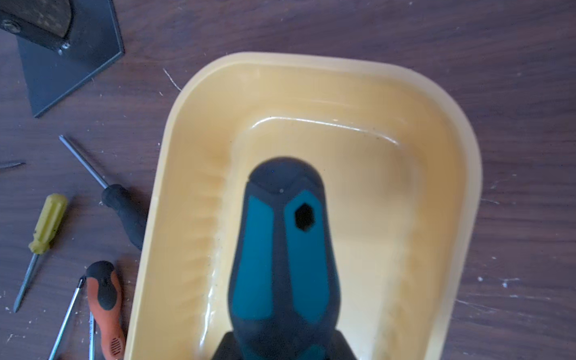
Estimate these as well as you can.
At what distance from the camera does point (59, 152) appear (millimeters)?
285 mm
Please determine whether point (232, 108) is closer to the camera than point (249, 181). True or false?
false
what is distance of point (515, 126) to the camera
Give it in millimeters.
169 mm
Camera distance of point (443, 55) (millimeters)?
182 mm
